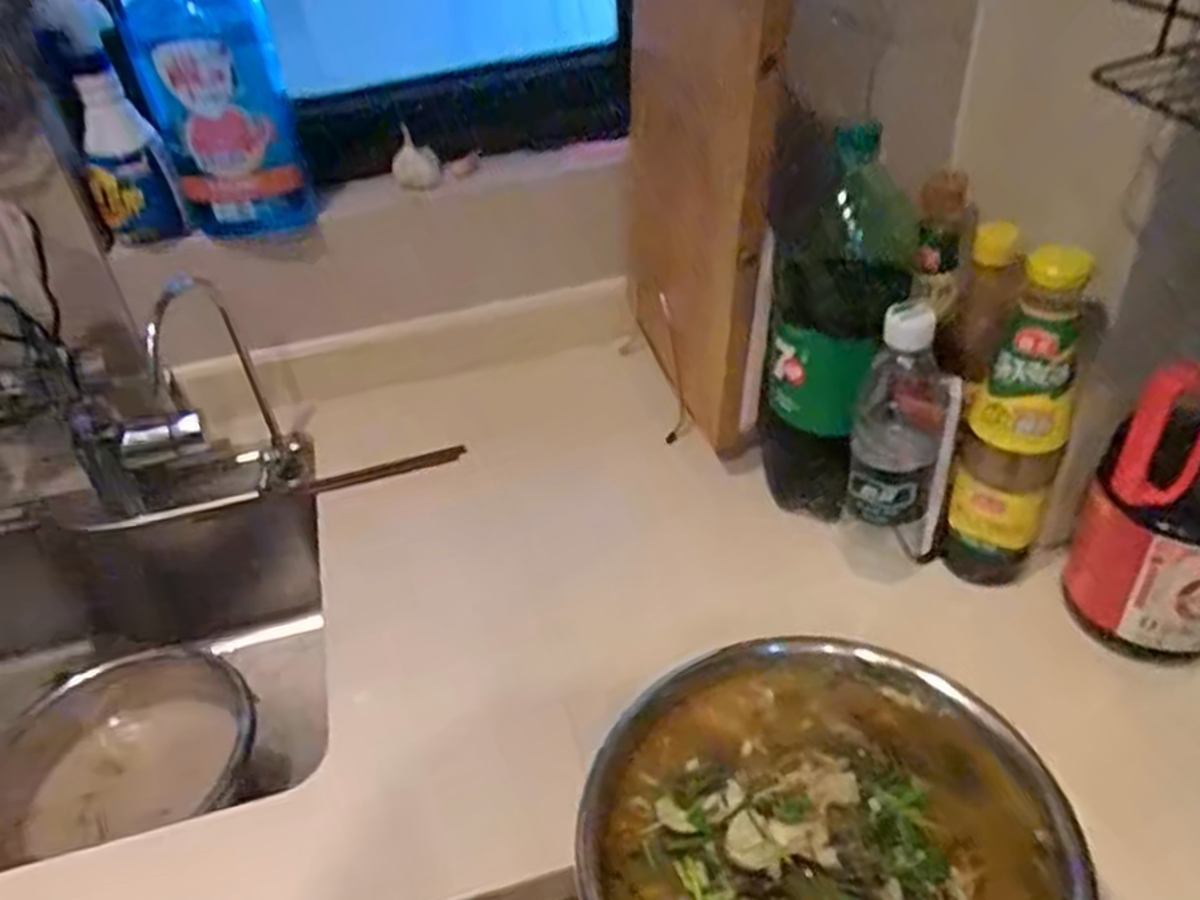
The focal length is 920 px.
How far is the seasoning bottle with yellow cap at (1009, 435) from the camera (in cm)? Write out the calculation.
Opposite edges: (1053, 242), (985, 585)
Actual size ~ 24.5 cm
Apparent size = sqrt((1053 - 985)**2 + (585 - 242)**2) = 350 px
Depth = focal length * actual size / apparent size = 920 * 24.5 / 350 = 64.4 cm
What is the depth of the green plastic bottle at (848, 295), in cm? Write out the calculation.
Opposite edges: (853, 123), (827, 520)
Actual size ~ 30.3 cm
Apparent size = sqrt((853 - 827)**2 + (520 - 123)**2) = 398 px
Depth = focal length * actual size / apparent size = 920 * 30.3 / 398 = 70.0 cm
